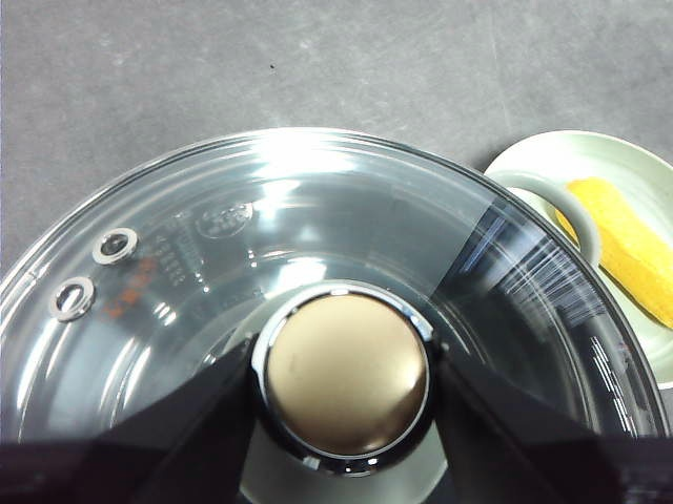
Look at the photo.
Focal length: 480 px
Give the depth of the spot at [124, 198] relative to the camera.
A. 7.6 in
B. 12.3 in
A
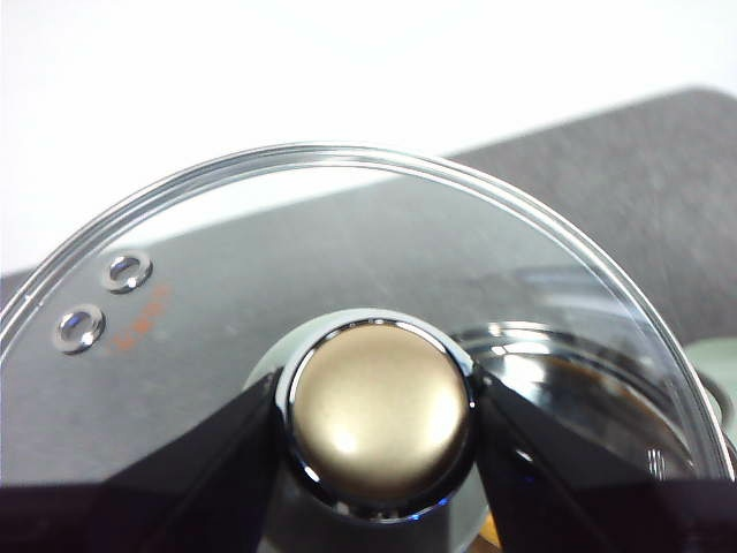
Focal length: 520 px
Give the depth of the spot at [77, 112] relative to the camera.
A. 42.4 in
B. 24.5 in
B
